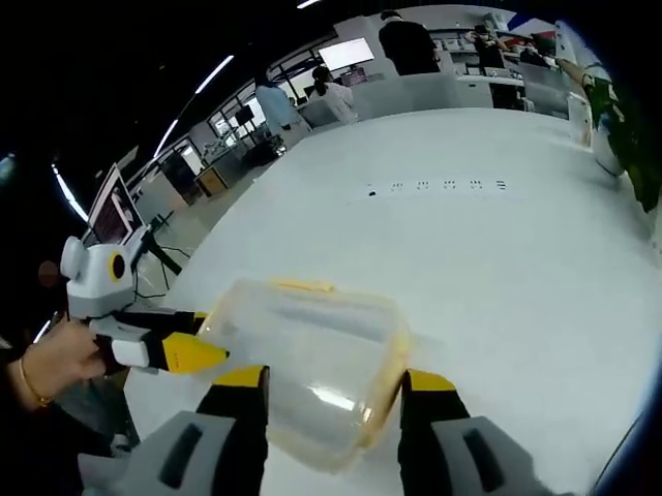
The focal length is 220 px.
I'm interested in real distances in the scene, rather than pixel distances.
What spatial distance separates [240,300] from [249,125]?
16.244ft

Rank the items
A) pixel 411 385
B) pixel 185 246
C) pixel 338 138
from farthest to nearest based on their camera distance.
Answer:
pixel 185 246 → pixel 338 138 → pixel 411 385

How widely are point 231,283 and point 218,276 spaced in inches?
2.32

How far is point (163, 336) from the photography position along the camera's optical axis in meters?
0.118

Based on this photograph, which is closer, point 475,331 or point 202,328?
point 475,331

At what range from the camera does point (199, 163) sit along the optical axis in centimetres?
414.0

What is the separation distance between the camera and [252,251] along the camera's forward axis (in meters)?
0.379

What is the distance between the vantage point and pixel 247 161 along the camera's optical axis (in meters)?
4.005

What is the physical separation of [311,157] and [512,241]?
1.983ft

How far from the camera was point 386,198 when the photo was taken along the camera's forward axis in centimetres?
31.5

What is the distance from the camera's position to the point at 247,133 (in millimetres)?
3763

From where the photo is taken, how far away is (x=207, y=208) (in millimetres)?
3581

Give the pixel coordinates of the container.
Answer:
[310,362]

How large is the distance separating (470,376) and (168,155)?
19.462ft

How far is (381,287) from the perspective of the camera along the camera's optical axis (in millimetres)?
219

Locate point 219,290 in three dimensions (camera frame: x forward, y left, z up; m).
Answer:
(0.343, 0.196, -0.045)

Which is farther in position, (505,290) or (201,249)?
(201,249)

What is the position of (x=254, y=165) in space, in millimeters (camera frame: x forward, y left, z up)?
(4056, 1624, 2099)
